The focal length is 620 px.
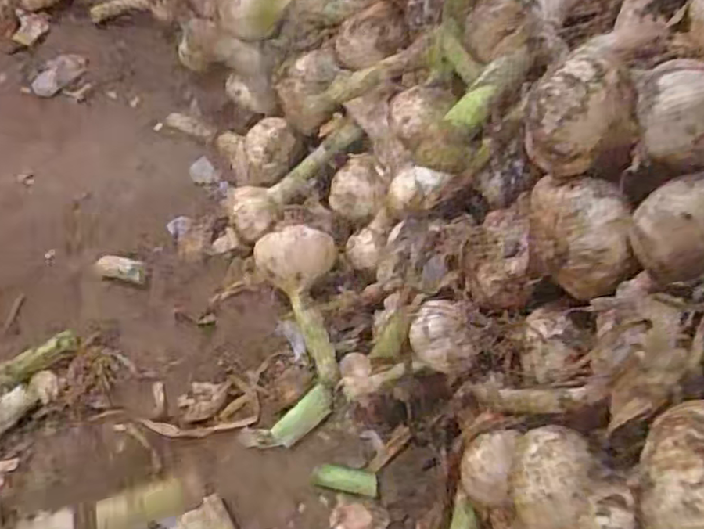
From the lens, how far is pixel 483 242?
1.083ft

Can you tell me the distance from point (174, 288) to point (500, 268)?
0.806 feet

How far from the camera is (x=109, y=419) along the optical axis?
41.2 centimetres

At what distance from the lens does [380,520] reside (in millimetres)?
374

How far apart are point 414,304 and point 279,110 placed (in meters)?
0.210

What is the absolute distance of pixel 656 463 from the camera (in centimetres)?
19.3

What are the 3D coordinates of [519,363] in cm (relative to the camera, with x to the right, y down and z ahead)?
(8.6, 5.1, 31.7)

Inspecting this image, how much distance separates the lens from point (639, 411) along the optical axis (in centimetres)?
22.4

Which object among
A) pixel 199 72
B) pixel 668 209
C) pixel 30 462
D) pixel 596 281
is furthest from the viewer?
pixel 199 72

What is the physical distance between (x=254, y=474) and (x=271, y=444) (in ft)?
0.071

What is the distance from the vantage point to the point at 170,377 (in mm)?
424

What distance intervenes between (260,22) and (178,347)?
9.69 inches

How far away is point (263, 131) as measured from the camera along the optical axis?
0.452 m

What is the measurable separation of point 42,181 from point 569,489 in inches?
16.95

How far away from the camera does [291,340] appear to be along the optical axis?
1.395ft

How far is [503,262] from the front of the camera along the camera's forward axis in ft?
1.035

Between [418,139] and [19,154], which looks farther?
[19,154]

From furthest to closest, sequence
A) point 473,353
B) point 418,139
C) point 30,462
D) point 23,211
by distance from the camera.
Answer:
point 23,211 > point 30,462 > point 418,139 > point 473,353

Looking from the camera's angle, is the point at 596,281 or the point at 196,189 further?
the point at 196,189

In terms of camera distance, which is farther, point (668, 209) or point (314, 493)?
point (314, 493)

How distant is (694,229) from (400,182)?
182mm

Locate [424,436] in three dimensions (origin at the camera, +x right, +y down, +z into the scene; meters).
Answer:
(0.046, 0.109, 0.392)

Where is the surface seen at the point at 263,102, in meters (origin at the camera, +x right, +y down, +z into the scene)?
(-0.068, -0.124, 0.475)
